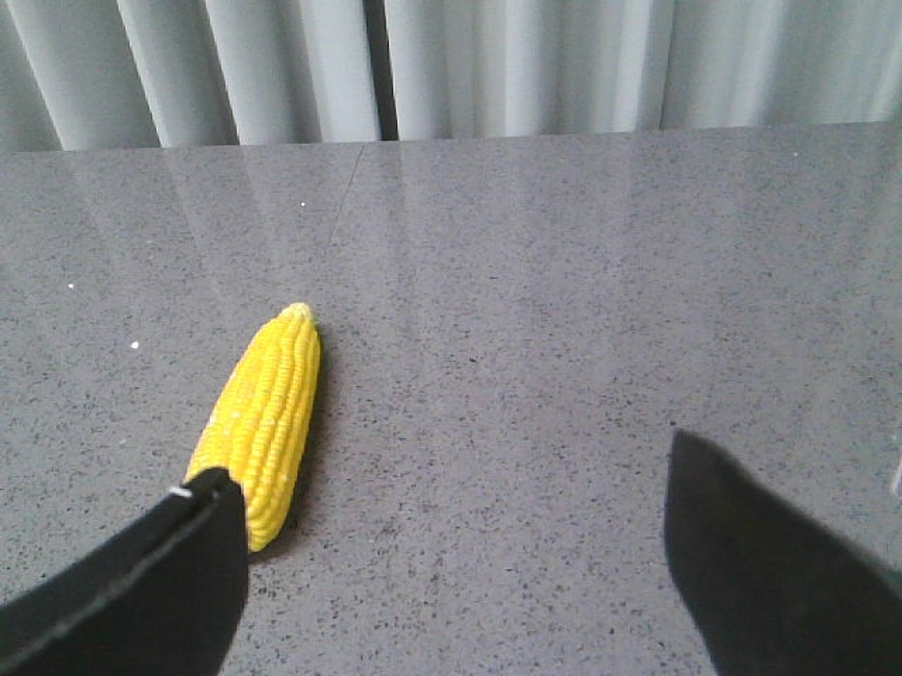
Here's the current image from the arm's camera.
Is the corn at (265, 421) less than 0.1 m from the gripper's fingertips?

No.

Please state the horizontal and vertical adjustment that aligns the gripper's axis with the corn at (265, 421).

Left by 0.095 m, down by 0.097 m.

